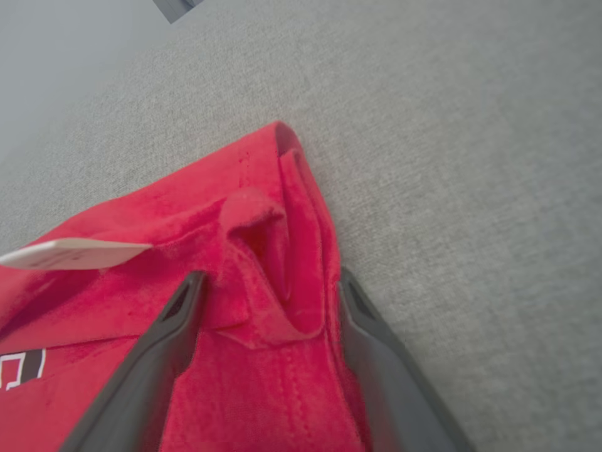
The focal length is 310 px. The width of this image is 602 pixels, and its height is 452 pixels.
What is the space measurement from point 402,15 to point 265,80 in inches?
2.46

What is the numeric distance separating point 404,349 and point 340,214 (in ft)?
0.14

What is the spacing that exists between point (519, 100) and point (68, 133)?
0.954 feet

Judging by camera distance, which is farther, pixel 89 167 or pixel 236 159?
pixel 89 167

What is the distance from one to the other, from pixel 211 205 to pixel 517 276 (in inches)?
3.38

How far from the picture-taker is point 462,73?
0.10 meters

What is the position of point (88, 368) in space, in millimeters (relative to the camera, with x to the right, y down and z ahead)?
(-80, 54, 107)

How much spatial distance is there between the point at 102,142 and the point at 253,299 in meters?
0.17

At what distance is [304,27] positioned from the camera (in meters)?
0.15

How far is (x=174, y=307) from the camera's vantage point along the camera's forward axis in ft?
0.27

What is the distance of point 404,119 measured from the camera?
106 mm

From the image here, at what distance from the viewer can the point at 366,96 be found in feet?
0.38

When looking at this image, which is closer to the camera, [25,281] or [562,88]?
[562,88]

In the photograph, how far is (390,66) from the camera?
0.389 feet

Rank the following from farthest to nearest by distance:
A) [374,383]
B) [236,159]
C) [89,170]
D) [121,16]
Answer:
[121,16] → [89,170] → [236,159] → [374,383]

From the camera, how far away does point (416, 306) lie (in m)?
0.08

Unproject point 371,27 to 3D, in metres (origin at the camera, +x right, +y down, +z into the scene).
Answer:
(0.029, -0.083, 0.132)

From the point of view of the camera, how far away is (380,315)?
0.09 metres

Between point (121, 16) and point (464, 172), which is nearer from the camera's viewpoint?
point (464, 172)

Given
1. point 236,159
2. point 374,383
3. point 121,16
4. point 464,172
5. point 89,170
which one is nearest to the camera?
point 374,383

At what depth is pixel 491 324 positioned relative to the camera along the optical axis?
0.248 feet

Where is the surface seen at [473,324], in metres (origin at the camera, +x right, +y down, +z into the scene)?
(0.040, 0.023, 0.077)

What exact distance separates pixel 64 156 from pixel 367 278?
0.24 metres
